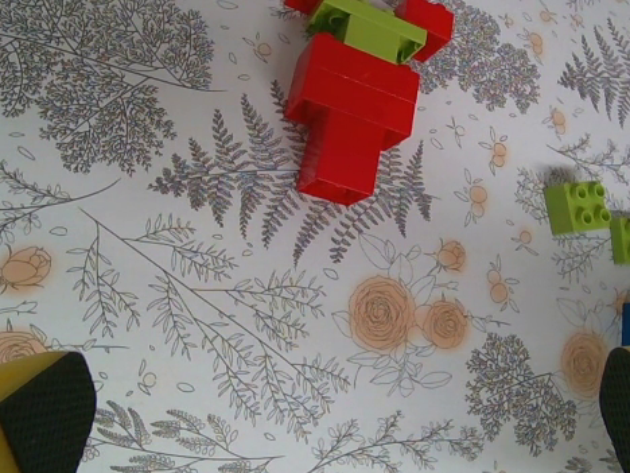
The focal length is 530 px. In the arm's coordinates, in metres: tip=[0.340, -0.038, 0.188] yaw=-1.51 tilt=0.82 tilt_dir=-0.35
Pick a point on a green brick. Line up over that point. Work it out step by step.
Green brick: pixel (575, 204)
Going straight down, the gripper lands at: (201, 349)
Gap right in the image ≈ 0.225 m
Gap up in the image ≈ 0.085 m
Image right, in the arm's axes = (cos(yaw), sin(yaw)) = (cos(-1.51), sin(-1.51)) = (0.061, -0.998)
Image up, in the arm's axes = (-sin(yaw), cos(yaw)) = (0.998, 0.061)
Move = gap right * image right + gap up * image up = 0.225 * (0.061, -0.998) + 0.085 * (0.998, 0.061) = (0.099, -0.219) m
New position = tip + move = (0.340, -0.038) + (0.099, -0.219) = (0.439, -0.257) m
Distance to move = sqrt(0.099^2 + (-0.219)^2) = 0.240 m
Already lined up (within 0.02 m)? 0.240 >= 0.02, so no
